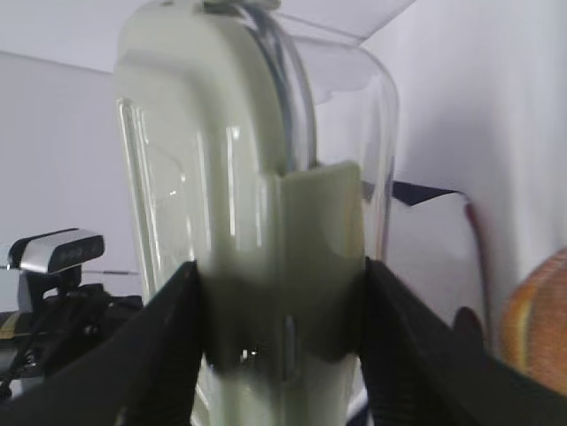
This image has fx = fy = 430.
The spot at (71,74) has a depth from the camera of 35.0 in.
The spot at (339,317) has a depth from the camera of 3.9 in.
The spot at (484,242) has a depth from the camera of 13.5 in.
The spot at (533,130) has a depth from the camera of 12.2 in.
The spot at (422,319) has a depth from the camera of 3.4 in.
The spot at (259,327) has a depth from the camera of 3.7 in.
